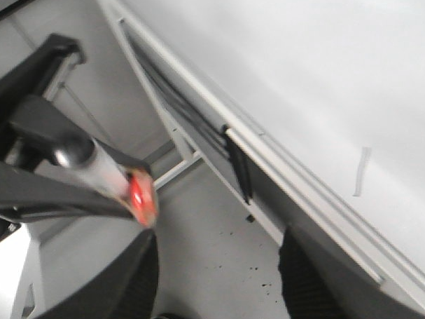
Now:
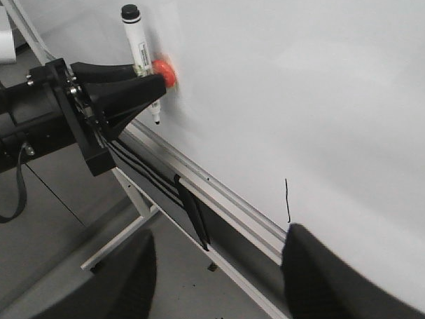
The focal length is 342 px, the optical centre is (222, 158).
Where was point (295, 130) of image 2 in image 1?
[397, 84]
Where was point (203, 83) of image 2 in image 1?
[273, 13]
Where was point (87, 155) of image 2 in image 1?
moved
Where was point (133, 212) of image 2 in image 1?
[177, 155]
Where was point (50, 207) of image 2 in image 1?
hidden
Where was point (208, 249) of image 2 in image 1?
[249, 204]
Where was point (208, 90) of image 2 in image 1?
[279, 23]
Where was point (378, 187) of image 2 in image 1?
out of view
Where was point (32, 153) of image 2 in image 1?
moved
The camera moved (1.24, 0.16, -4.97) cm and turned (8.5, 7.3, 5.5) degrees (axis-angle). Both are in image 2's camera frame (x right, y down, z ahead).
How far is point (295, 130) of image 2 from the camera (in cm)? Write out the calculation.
In image 1: (397, 84)
Lens distortion: small
With the camera's turn undone = (397, 84) rotated by (-8.5, -7.3, -5.5) degrees = (337, 125)
Parallax in x = 337 - 295 = 42 px
Pixels from centre = 337 - 222 = 115 px
Depth = (focal length · move right - pixels from centre · move ahead) / parallax = (342 · 1.24 - 115 · (-4.97)) / 42 = (424.08 - (-571.55)) / 42 = 995.63 / 42 = 23.7 cm
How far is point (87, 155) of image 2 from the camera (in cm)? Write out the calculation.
In image 1: it moved, so can't triangulate
Estimated depth ≈ 25.1 cm
